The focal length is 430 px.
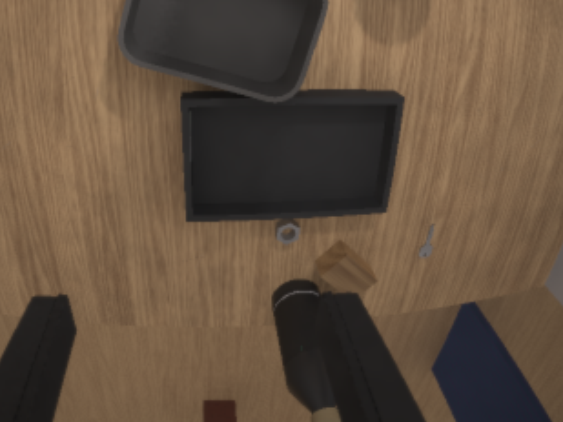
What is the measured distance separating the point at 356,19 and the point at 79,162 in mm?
324

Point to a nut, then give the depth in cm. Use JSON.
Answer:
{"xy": [290, 235], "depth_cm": 49.8}

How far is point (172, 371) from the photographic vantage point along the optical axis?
1.985m

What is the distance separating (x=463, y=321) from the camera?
2.044 m

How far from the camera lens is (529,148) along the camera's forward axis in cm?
51.1

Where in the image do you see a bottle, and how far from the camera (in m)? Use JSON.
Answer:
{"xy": [303, 351], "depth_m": 0.444}

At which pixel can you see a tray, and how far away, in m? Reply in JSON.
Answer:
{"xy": [288, 153], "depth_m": 0.448}

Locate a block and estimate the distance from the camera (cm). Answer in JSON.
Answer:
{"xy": [345, 270], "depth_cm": 50.6}

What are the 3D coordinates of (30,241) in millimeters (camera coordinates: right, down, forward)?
(-299, 46, 455)

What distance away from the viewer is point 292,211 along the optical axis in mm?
458

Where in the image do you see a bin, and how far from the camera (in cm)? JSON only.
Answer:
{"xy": [221, 17], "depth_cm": 36.3}

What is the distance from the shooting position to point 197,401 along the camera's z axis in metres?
2.143

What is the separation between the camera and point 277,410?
7.508 ft

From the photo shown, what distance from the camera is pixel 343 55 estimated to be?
1.333 ft

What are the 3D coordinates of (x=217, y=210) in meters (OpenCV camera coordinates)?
(-0.067, -0.001, 0.452)

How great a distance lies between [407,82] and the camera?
1.421 ft
